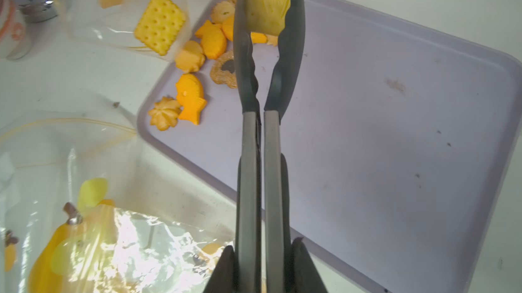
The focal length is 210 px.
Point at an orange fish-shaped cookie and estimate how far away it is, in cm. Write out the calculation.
Pixel: (189, 87)
Edge pixels: (188, 73), (193, 124)
Apparent size = sqrt((193 - 188)^2 + (124 - 73)^2) = 51 px
Physical size: about 6.1 cm
Distance from the camera = focal length * physical size / apparent size = 210 * 6.1 / 51 = 25.1 cm
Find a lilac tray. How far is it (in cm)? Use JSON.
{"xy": [403, 117], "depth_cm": 23.3}
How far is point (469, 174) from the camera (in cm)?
20.9
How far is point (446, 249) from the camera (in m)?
0.195
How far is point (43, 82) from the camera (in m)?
0.322
